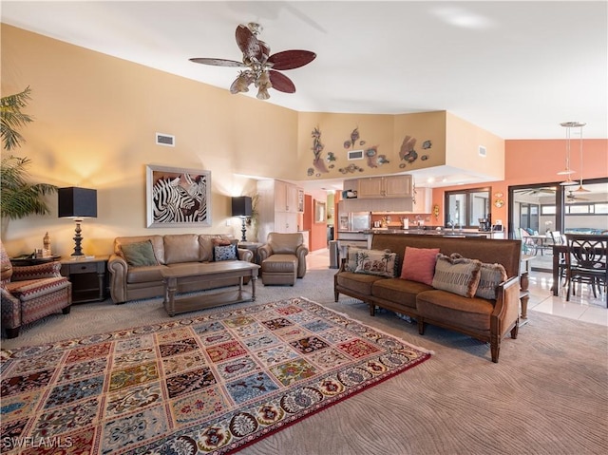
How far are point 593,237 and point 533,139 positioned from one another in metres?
3.28

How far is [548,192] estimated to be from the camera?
6422 mm

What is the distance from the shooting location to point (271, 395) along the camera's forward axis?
1.95 metres

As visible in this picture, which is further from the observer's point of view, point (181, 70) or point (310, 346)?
point (181, 70)

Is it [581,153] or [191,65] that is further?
[581,153]

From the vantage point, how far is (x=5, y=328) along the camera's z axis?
2.84 meters

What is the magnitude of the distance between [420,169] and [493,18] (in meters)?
3.14

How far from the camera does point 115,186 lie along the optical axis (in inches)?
186

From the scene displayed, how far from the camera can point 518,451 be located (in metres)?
1.49

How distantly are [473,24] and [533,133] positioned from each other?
445cm

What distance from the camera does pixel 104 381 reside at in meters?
2.11

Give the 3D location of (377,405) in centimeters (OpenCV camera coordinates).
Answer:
(49, 118, 187)

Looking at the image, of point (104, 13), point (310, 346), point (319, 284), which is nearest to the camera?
point (310, 346)

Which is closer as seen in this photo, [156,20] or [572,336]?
[572,336]

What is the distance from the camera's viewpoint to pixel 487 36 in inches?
115

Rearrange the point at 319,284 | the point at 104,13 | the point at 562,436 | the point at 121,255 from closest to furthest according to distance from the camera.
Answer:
1. the point at 562,436
2. the point at 104,13
3. the point at 121,255
4. the point at 319,284

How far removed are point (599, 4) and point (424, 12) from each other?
4.40ft

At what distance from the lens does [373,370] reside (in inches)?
88.6

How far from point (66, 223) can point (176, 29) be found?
3.28 m

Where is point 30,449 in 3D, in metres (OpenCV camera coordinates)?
(-1.44, 1.17, 1.48)

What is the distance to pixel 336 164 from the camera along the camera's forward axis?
6754 millimetres

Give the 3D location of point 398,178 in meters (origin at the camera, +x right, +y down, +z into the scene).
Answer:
(2.10, -1.10, 6.25)

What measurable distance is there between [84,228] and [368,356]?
4.69m
